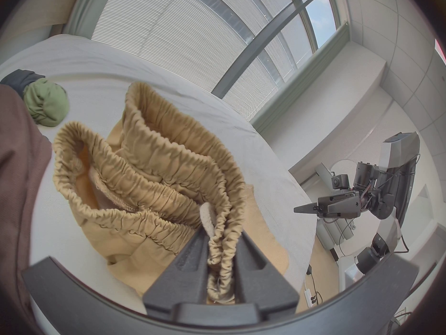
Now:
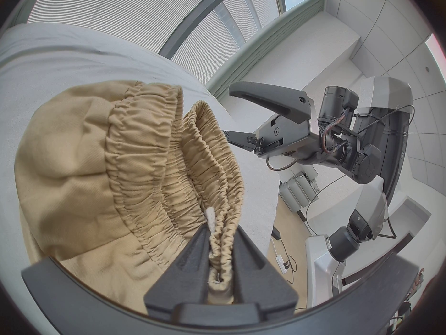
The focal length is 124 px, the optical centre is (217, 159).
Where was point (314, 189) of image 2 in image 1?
[350, 226]
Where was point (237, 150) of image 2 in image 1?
[286, 186]
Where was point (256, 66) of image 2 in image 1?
[294, 103]
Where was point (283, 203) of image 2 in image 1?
[317, 240]
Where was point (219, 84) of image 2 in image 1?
[262, 120]
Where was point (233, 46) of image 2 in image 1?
[274, 87]
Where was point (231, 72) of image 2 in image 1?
[273, 110]
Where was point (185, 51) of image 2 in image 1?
[234, 92]
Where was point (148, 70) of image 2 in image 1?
[216, 113]
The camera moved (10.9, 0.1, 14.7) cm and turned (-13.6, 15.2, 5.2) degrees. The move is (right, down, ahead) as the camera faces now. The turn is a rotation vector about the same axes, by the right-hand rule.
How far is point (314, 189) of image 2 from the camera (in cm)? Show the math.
In image 1: (350, 226)
Lens distortion: too large to triangulate
Depth ≈ 178.0 cm
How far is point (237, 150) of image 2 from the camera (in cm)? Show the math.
In image 1: (286, 186)
Lens distortion: too large to triangulate
Depth ≈ 55.5 cm
